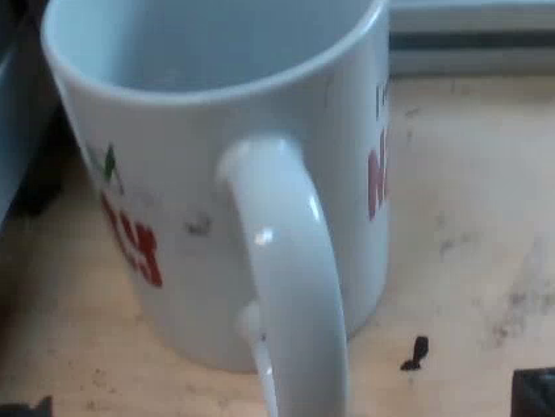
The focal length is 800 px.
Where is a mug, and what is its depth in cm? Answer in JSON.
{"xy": [218, 65], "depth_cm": 24.1}
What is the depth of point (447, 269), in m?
0.253
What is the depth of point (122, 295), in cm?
26.1
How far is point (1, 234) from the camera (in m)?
0.285
